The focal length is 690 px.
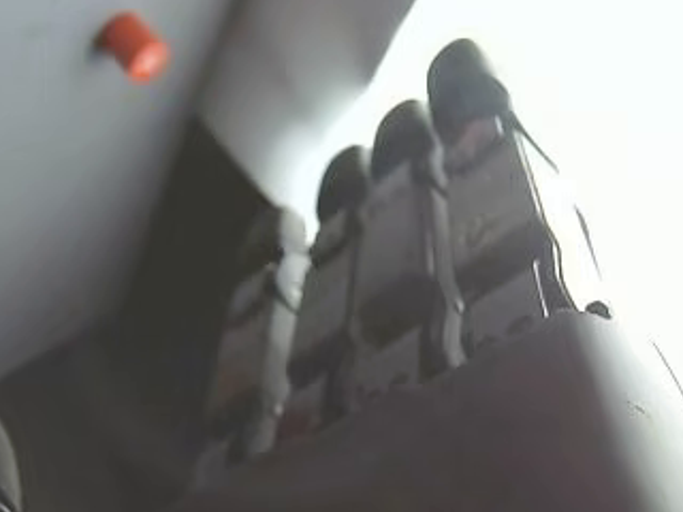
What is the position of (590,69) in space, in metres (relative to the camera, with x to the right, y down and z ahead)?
(0.140, -0.106, 0.424)

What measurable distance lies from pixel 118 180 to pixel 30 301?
155 mm

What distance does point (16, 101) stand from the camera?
0.40 metres

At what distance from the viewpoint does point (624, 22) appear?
0.41m

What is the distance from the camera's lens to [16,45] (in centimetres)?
36.8

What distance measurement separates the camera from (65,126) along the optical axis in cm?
45.4

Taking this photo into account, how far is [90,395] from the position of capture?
709 mm

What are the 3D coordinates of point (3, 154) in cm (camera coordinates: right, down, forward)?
(-21.6, -6.5, 42.6)

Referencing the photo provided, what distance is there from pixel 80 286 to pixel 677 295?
510 mm

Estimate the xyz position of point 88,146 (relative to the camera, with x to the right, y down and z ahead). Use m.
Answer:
(-0.184, -0.080, 0.491)

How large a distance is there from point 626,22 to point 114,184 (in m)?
0.38

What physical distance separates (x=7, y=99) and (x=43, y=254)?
20.0 centimetres

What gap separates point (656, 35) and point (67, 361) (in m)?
0.61

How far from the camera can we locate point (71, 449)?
2.194ft

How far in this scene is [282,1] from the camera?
1.569 ft

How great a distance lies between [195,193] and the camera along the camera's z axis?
681 mm

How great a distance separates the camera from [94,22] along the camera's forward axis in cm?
40.1
